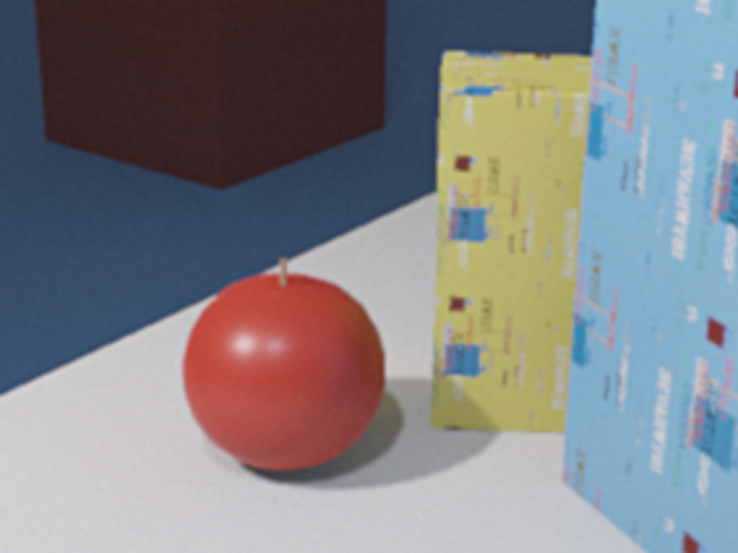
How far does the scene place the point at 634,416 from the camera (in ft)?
1.606

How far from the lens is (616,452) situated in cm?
50.4

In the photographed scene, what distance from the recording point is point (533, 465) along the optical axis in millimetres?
556

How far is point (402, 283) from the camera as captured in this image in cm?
72.8

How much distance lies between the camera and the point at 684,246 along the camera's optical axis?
44.6 centimetres

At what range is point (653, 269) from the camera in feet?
1.523

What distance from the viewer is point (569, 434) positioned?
0.532m

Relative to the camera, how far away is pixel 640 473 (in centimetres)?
49.3

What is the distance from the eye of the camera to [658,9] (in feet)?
1.433

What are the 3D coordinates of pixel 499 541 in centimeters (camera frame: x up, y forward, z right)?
(-9.9, 50.7, 4.9)
